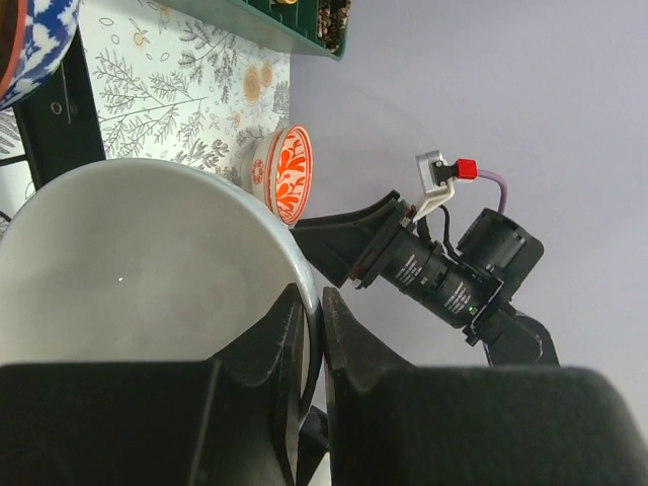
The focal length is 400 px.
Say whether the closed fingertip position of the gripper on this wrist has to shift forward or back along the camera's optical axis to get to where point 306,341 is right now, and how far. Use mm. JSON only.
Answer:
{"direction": "back", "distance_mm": 26}

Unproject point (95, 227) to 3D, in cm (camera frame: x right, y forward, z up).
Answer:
(-8.4, 15.0, 0.7)

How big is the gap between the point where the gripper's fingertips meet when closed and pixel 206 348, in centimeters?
6.4

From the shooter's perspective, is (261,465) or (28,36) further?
(28,36)

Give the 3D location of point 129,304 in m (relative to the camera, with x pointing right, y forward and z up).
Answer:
(-0.082, 0.174, -0.025)

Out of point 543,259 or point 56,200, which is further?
point 543,259

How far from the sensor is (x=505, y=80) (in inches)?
19.75

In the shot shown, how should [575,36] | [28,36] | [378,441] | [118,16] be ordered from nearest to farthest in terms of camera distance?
[378,441], [28,36], [118,16], [575,36]

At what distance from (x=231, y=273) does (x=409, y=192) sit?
18.27 inches

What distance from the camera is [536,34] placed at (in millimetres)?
475

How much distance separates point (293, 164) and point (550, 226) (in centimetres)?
36.1

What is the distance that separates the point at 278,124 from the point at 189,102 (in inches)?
7.88

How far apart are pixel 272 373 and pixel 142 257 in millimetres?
120

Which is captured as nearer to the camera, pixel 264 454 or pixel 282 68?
pixel 264 454

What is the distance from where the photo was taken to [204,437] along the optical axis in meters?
0.036

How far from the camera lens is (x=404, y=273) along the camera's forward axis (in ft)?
1.273

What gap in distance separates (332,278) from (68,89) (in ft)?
0.895

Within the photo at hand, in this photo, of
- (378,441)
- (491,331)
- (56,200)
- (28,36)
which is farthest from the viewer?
(491,331)

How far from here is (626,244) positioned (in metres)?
0.520

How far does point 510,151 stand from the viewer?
20.80 inches

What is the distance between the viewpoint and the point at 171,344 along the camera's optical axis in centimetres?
17.8

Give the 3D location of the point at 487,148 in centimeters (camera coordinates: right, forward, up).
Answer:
(23.3, 53.7, 13.4)

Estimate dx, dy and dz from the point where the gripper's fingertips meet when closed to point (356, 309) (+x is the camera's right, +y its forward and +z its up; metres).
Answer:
(0.074, 0.555, -0.093)

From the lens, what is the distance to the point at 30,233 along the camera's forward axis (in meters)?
0.138

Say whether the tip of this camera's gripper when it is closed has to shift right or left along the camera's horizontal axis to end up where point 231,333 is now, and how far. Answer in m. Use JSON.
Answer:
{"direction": "left", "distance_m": 0.037}

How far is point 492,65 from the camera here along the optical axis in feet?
1.642

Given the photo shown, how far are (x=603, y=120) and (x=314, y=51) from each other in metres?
0.364
